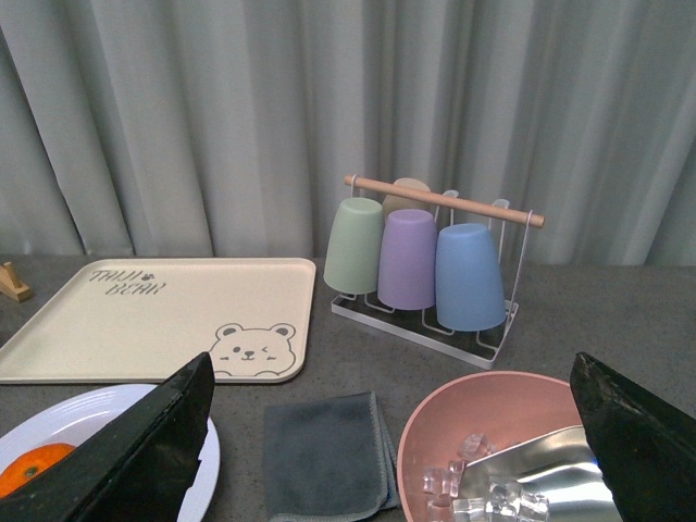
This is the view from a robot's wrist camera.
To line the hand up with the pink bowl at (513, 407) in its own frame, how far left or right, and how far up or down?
13.6 centimeters right, 22.5 centimeters down
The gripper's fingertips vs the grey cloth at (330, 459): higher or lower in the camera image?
higher
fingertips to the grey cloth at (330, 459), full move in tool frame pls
2.6 centimeters left, 28.7 centimeters down, 18.2 centimeters forward
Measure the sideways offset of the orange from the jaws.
26.3 centimeters left
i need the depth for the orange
34.3 centimeters
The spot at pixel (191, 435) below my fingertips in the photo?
yes
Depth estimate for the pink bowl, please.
37.6 centimeters
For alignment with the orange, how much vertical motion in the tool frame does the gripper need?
23.9 centimeters down
